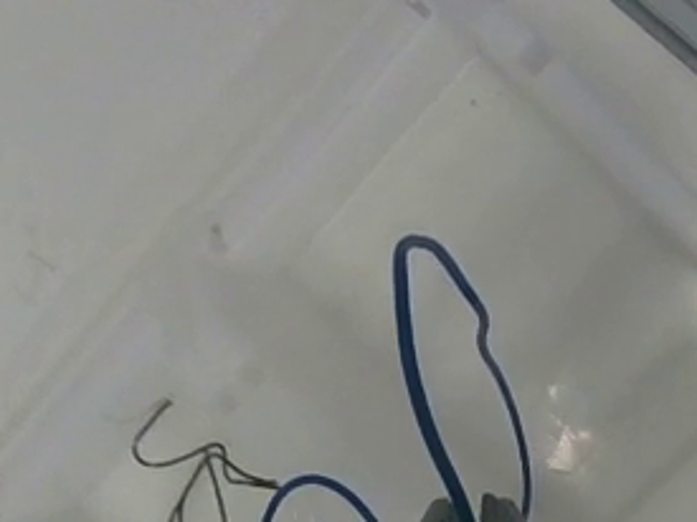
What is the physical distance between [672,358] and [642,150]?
0.094 metres

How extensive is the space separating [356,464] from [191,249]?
0.298 ft

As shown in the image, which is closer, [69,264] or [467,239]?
[467,239]

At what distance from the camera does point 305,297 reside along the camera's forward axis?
0.348 meters

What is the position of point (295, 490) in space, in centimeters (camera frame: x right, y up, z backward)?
(-1.9, -8.1, -34.7)

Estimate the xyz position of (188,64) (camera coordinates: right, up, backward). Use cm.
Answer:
(-5.4, 6.7, -36.6)

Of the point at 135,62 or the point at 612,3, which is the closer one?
the point at 612,3

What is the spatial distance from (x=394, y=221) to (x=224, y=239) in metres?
0.058

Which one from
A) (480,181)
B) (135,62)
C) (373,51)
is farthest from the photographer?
(135,62)

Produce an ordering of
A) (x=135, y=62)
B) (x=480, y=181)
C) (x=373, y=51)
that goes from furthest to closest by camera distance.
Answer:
(x=135, y=62)
(x=480, y=181)
(x=373, y=51)

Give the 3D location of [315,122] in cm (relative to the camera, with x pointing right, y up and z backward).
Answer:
(-0.9, 4.1, -31.1)

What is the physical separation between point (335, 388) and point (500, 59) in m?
0.135

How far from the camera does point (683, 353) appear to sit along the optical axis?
311 millimetres

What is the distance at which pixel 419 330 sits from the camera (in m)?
0.337

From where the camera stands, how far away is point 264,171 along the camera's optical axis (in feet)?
1.045

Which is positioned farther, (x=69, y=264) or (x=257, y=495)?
(x=69, y=264)

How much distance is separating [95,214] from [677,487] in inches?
8.98

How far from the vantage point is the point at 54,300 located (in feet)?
1.255

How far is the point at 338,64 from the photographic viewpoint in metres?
0.313

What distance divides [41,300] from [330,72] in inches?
5.80

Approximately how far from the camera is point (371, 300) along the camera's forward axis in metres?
0.341

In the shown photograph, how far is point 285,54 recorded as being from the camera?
1.167ft

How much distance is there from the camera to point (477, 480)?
331 mm
